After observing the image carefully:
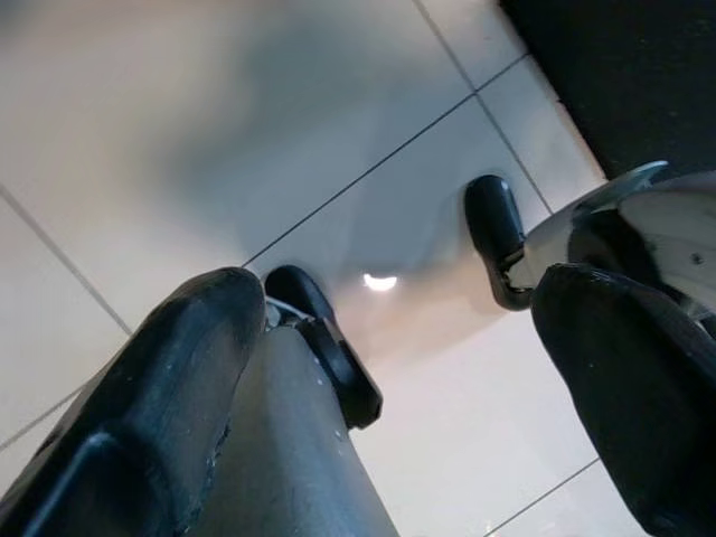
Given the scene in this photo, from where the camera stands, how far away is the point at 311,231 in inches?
24.44

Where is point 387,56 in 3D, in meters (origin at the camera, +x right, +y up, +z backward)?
(0.030, 0.274, -0.582)

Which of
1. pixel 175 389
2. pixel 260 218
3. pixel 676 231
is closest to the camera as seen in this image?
pixel 175 389

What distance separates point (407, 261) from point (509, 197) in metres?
0.165

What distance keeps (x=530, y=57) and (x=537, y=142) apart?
11.4cm

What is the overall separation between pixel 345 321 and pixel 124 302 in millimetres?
295

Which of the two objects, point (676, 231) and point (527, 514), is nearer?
point (676, 231)

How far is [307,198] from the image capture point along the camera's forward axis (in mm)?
594

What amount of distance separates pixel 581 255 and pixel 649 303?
276mm

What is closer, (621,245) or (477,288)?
(621,245)

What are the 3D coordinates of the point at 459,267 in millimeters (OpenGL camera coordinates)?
(135, 0, -642)

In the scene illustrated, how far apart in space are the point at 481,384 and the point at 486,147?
342mm

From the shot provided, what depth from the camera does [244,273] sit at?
3.86 inches

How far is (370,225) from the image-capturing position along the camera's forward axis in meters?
0.626

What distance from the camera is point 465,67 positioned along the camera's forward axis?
59.6 centimetres

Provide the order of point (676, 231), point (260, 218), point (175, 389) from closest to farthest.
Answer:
point (175, 389)
point (676, 231)
point (260, 218)

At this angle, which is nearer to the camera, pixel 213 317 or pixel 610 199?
pixel 213 317

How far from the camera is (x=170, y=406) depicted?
62 millimetres

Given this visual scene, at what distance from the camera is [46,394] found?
589 mm

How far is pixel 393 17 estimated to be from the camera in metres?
0.576

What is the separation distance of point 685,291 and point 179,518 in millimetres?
282

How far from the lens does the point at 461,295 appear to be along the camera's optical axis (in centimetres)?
64.8

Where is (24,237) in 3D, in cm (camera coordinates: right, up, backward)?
(-43.3, 3.9, -56.7)
